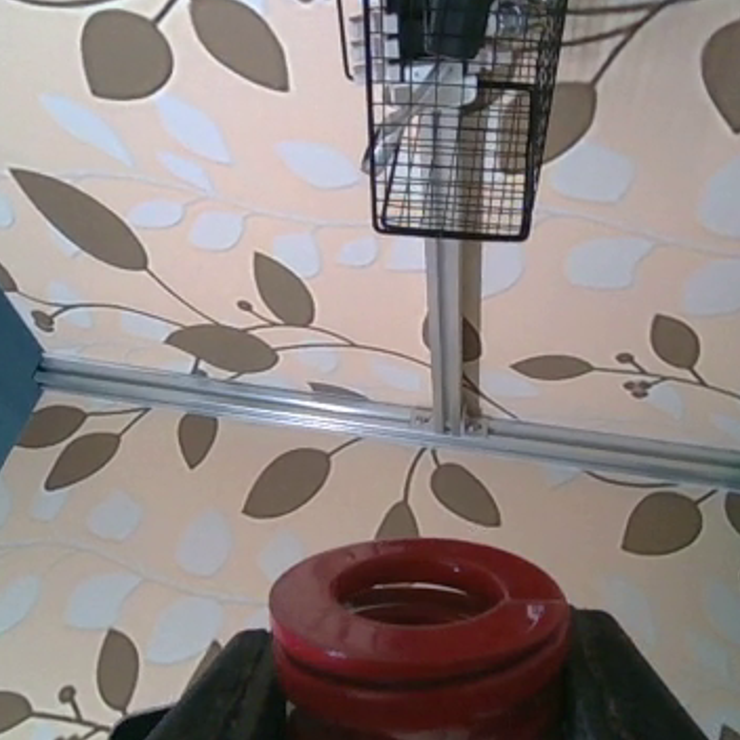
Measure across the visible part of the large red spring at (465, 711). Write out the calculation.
Real size ≈ 2.6 cm
Edges: (293, 711), (560, 711)
Apparent size = 560 − 293 = 267 px
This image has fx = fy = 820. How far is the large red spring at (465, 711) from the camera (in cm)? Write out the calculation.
Depth = focal length × real size ÷ apparent size = 820 × 2.6 ÷ 267 = 8.0 cm
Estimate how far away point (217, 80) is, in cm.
62.3
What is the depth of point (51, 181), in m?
0.754
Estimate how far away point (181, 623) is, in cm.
84.1
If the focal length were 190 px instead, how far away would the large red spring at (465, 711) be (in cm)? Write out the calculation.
Depth = focal length × real size ÷ apparent size = 190 × 2.6 ÷ 267 = 1.9 cm
